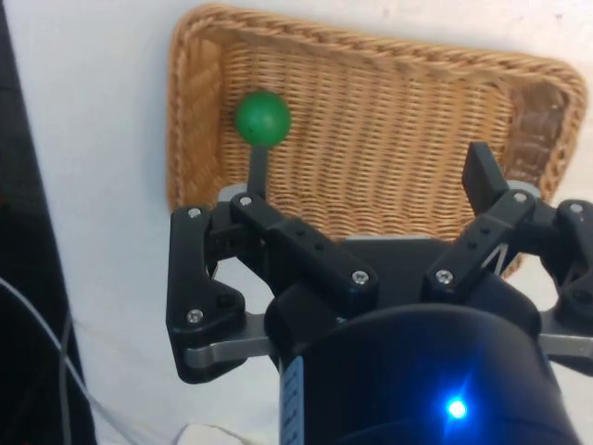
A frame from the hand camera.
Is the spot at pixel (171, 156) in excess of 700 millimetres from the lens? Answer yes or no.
no
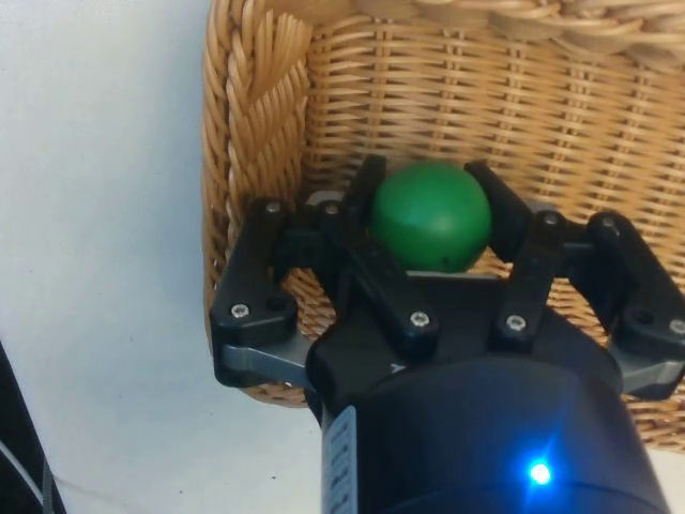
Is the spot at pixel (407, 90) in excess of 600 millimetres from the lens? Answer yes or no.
no
